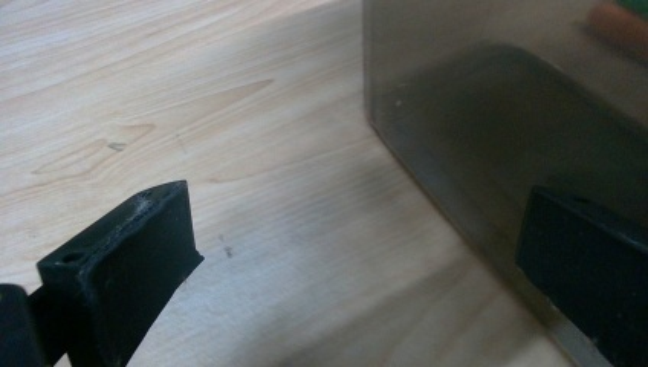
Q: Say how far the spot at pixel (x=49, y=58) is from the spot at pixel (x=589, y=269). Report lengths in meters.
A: 0.298 m
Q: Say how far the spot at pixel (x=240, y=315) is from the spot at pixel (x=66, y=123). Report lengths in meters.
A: 0.154 m
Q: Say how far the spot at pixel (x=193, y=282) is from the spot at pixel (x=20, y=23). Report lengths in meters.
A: 0.248 m
